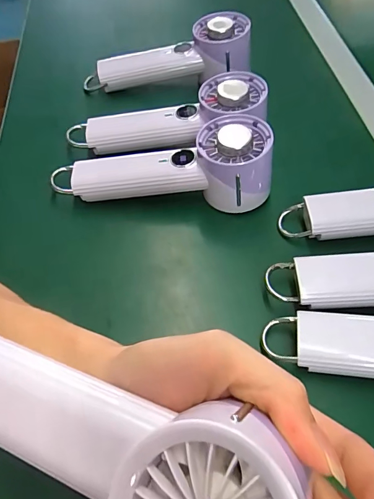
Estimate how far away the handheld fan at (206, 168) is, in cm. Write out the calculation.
Edges: (52, 172), (270, 189)
Actual span ≈ 19.6 cm
Span in the image = √((270 - 52)² + (189 - 172)²) = 219 px
Focal length ≈ 390 px
Distance = focal length × actual span / span in the image = 390 × 19.6 / 219 = 34.9 cm
